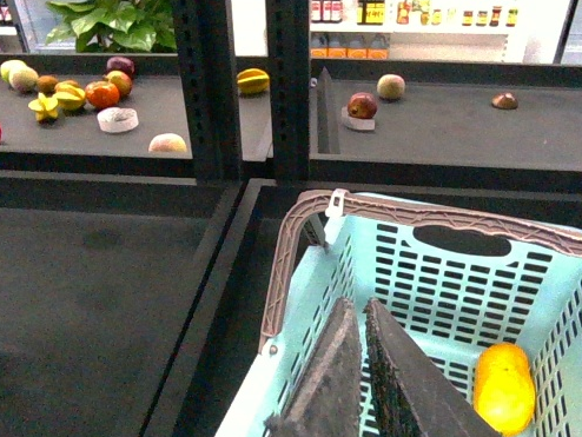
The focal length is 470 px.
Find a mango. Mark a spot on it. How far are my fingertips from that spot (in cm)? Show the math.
Where the fingertips would meet: at (350, 311), depth ~ 10.2 cm
Mango: at (506, 388), depth ~ 48.8 cm
Forward = object depth - fingertip depth = 48.8 - 10.2 = 38.6 cm
Right of the fingertips ~ 19.6 cm
Down from the fingertips ~ 16.2 cm
Total distance = sqrt(forward**2 + right**2 + down**2) = sqrt(38.6**2 + 19.6**2 + 16.2**2) = 46.2 cm
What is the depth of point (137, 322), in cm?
63.8
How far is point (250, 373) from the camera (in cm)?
34.3
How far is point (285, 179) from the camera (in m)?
0.862
